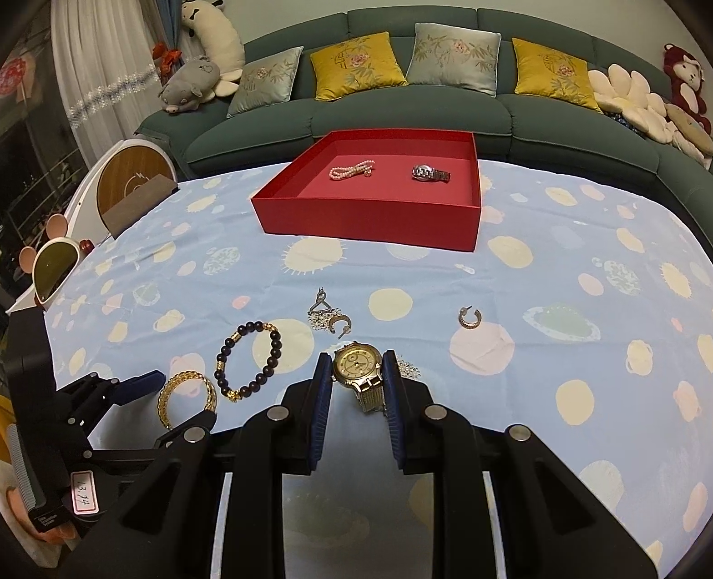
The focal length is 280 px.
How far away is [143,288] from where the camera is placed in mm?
297

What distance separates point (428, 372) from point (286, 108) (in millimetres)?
1239

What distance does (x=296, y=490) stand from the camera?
134 millimetres

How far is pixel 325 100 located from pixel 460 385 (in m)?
1.275

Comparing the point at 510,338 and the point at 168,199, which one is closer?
the point at 510,338

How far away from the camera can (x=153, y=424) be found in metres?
0.168

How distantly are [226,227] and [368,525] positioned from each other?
14.79 inches

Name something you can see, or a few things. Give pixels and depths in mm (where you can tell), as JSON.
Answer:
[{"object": "pink pearl string", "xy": [351, 169]}, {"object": "gold watch", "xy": [358, 365], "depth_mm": 122}, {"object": "hoop earring", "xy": [344, 318]}, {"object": "silver watch", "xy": [431, 173], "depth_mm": 344}, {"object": "green sofa", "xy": [401, 114], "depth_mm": 790}, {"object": "red box", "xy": [378, 205], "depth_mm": 243}]

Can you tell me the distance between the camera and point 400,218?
24.6 centimetres

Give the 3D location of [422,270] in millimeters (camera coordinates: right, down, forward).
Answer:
(58, -16, 240)

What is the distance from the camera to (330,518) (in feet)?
0.394

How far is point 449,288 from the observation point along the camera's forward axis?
8.76 inches

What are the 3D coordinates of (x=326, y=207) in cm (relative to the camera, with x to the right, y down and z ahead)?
(-2.9, -8.0, 26.4)

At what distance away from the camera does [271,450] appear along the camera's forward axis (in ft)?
0.207

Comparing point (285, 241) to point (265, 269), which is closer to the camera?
point (265, 269)

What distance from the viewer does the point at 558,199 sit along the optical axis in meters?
0.291

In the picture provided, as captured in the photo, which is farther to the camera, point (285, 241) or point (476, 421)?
point (285, 241)

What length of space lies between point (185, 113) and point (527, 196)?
1.538 m
